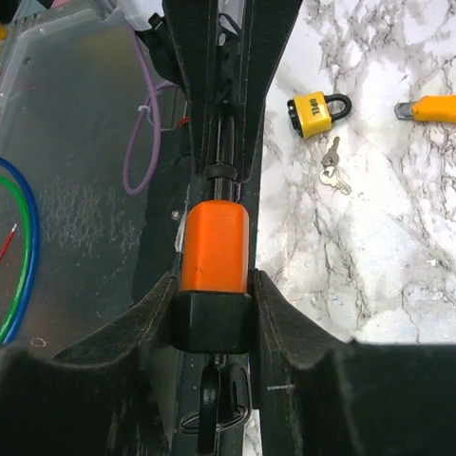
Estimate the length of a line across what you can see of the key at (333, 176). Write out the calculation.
True span: about 3.2 cm
Endpoints: (322, 171), (347, 184)
Span in pixels = sqrt((347 - 322)^2 + (184 - 171)^2) = 28 px
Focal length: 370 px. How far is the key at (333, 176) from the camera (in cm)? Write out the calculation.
Depth = focal length * true span / span in pixels = 370 * 3.2 / 28 = 42.3 cm
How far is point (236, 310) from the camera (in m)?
0.10
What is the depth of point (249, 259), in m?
0.41
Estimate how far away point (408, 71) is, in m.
0.42
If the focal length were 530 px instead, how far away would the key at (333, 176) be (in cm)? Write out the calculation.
Depth = focal length * true span / span in pixels = 530 * 3.2 / 28 = 60.6 cm
